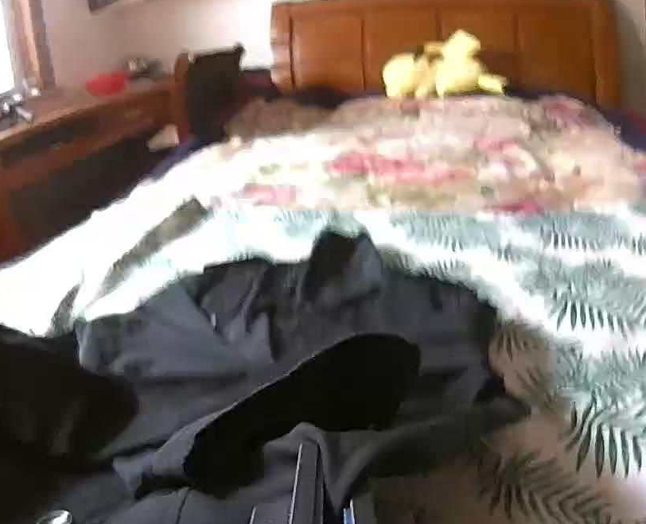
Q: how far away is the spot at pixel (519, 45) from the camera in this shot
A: 1.70 m from the camera.
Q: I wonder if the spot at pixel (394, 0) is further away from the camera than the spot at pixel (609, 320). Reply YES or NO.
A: YES.
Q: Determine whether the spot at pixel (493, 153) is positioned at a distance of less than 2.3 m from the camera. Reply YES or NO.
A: YES.
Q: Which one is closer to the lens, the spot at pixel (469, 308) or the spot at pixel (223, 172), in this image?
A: The spot at pixel (469, 308) is nearer.
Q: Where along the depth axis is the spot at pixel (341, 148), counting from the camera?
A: It's about 1.37 m away.
